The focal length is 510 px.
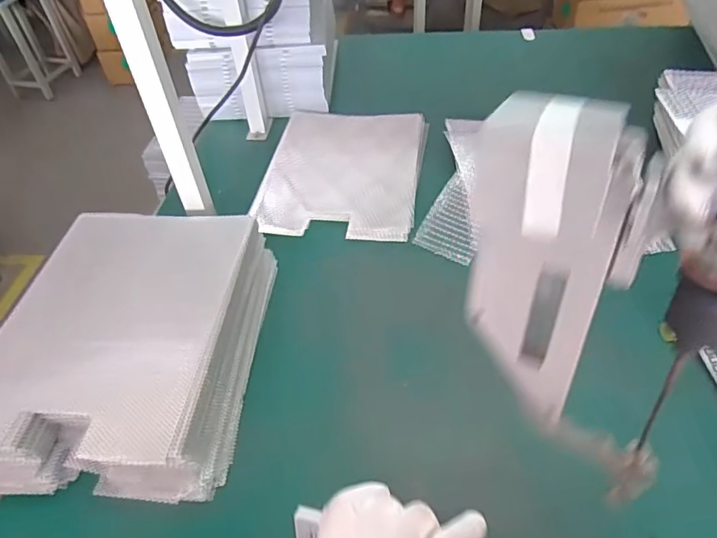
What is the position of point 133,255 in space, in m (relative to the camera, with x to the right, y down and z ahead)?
(-0.295, -0.017, 0.673)

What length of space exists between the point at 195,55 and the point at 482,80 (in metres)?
0.742

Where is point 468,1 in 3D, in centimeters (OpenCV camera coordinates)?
(52.9, -128.8, 246.6)

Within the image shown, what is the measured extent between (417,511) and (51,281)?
51.7 cm

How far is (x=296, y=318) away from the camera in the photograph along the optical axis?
2.572ft

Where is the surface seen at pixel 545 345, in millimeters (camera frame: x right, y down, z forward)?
(103, 43, 284)

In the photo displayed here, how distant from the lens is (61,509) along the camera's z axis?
23.24 inches

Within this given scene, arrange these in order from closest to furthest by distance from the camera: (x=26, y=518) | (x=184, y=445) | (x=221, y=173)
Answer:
(x=184, y=445), (x=26, y=518), (x=221, y=173)

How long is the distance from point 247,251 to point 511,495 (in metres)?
0.482

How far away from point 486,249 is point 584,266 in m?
0.049

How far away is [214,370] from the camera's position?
1.777ft

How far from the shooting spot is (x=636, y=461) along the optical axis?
29.7 cm

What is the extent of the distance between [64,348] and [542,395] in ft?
1.823

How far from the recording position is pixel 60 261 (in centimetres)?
62.7

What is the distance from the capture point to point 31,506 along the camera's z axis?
56.4cm

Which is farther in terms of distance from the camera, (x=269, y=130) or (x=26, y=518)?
(x=269, y=130)

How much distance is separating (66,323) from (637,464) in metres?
0.608

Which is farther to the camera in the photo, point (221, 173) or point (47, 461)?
point (221, 173)

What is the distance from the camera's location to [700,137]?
0.678 feet

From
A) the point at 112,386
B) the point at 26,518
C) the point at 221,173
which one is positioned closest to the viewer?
the point at 26,518

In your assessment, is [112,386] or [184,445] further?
[112,386]

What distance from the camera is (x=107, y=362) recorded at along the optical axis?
64.6cm

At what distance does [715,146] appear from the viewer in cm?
20.0
